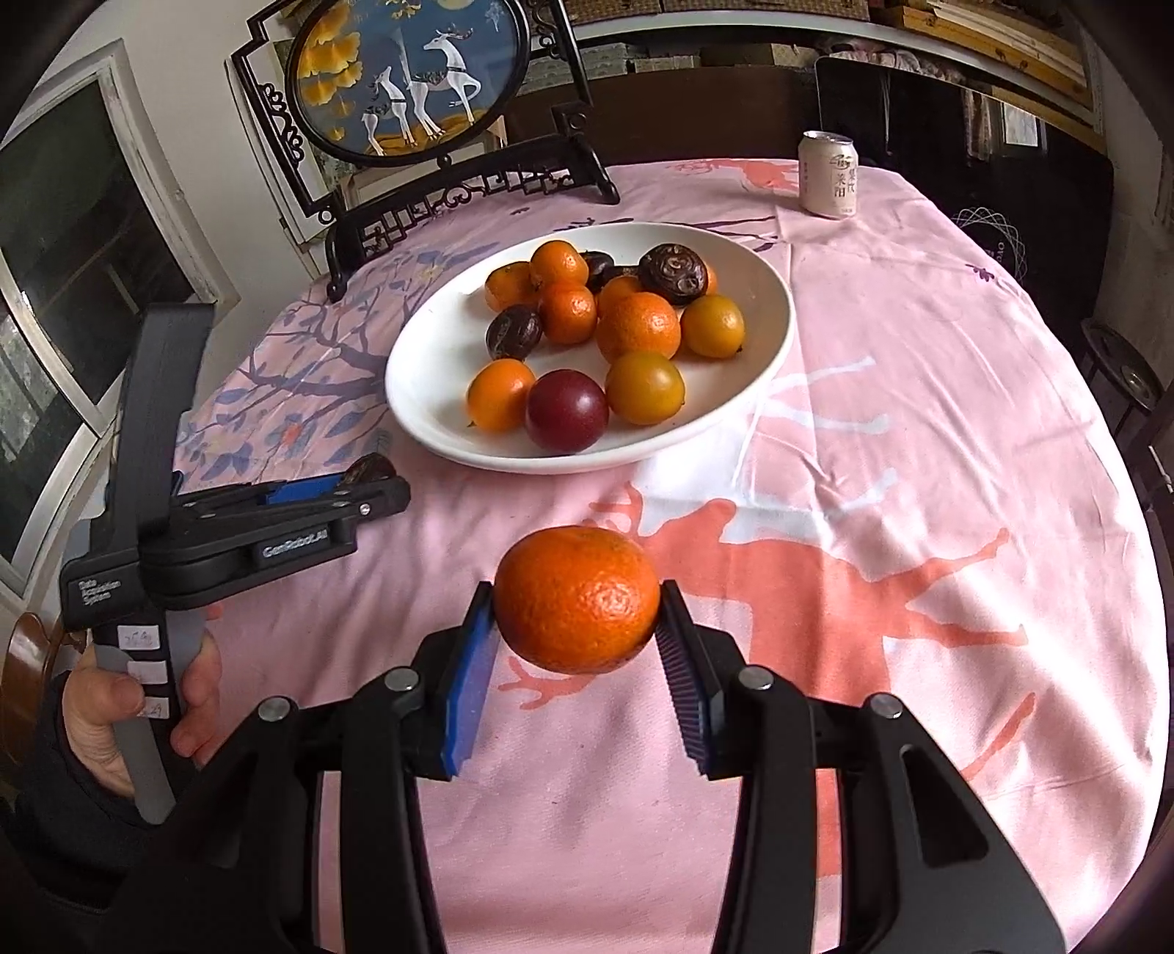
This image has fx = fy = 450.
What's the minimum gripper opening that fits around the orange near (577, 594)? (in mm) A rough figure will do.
The real-world width of the orange near (577, 594) is close to 41 millimetres.
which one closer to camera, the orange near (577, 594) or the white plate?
In the depth comparison of the orange near (577, 594) and the white plate, the closer one is the orange.
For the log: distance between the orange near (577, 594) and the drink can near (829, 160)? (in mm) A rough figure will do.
Taking depth into account, the orange near (577, 594) and the drink can near (829, 160) are 463 millimetres apart.
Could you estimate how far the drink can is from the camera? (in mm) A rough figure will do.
The depth of the drink can is 307 millimetres.
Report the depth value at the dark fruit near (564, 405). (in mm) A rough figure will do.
The dark fruit near (564, 405) is at a depth of 199 millimetres.
